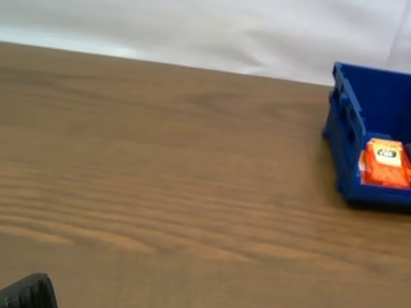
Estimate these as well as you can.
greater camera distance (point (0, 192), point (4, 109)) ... point (4, 109)
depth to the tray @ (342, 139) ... 42.2 centimetres
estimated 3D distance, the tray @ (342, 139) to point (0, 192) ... 31.4 centimetres
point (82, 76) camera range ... 56.0 centimetres
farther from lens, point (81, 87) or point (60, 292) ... point (81, 87)
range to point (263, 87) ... 58.8 centimetres
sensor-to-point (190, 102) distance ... 53.3 centimetres
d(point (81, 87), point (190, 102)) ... 13.3 centimetres
